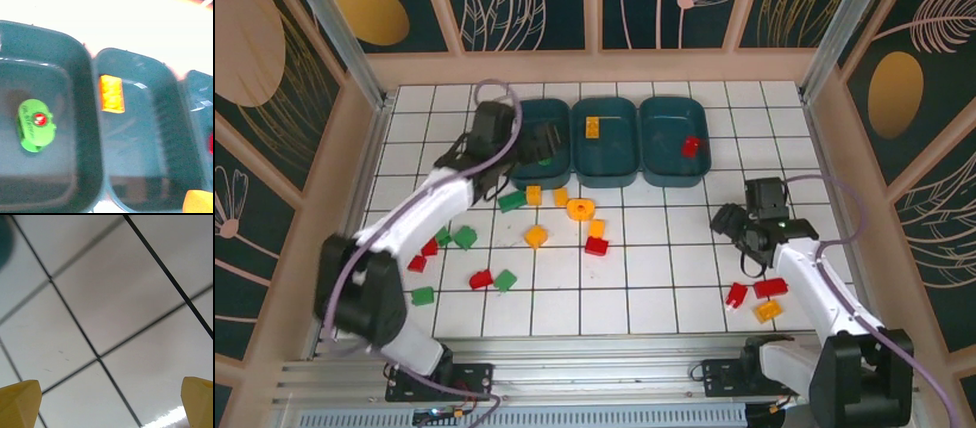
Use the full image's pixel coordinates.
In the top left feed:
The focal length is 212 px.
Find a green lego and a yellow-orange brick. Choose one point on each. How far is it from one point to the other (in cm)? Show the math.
Green lego: at (35, 128), depth ≈ 26.1 cm
Yellow-orange brick: at (112, 92), depth ≈ 34.7 cm
Offset across the image ≈ 12.3 cm
Depth offset = 34.7 - 26.1 = 8.6 cm
Straight-line distance = √(offset across the image² + depth offset²) = √(12.3² + 8.6²) = 15.0 cm
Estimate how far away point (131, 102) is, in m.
0.379
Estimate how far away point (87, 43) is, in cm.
40.2
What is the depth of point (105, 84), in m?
0.348
